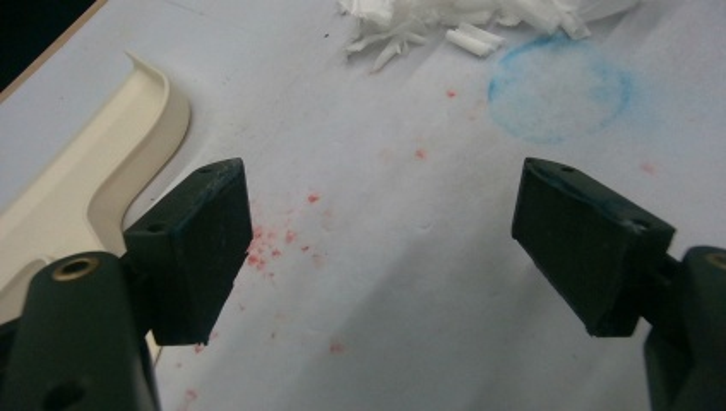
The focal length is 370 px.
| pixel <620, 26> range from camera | 136 millimeters |
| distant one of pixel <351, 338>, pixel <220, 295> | Pixel <351, 338> |
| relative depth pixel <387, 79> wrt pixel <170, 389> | 31 millimeters |
